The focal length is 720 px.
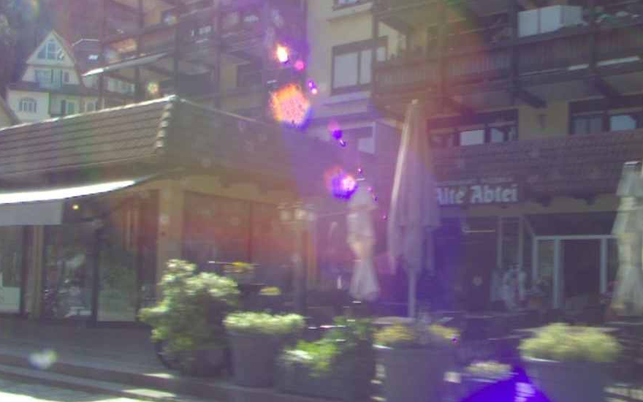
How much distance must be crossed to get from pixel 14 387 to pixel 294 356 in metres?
4.15

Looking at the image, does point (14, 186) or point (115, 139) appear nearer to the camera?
point (115, 139)

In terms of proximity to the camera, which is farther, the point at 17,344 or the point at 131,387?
the point at 17,344

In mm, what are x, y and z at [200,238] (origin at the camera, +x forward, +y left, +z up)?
(15704, 2543, -796)

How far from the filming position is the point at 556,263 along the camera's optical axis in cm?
1575

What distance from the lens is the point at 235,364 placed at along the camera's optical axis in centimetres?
821

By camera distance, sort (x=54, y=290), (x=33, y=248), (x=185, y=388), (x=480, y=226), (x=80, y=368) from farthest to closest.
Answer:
1. (x=33, y=248)
2. (x=480, y=226)
3. (x=54, y=290)
4. (x=80, y=368)
5. (x=185, y=388)

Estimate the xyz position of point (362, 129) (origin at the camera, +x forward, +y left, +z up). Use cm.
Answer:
(2327, -135, 222)

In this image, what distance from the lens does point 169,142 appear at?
13.1 m

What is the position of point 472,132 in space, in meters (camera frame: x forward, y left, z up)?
(23.21, -4.95, 2.14)

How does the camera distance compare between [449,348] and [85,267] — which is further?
[85,267]

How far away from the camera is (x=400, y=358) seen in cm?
662

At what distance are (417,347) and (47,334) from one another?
373 inches

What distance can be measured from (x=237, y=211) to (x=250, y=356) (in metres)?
8.65

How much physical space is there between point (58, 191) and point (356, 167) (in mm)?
7414

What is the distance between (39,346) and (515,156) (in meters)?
10.9

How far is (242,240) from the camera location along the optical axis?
16.7 metres

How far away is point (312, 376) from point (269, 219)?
1015cm

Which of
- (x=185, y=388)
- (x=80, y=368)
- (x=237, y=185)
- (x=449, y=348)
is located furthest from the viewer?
(x=237, y=185)

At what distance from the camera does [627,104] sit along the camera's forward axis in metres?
17.9

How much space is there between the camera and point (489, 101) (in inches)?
759

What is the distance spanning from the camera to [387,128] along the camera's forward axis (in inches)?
825

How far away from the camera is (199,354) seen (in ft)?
28.9
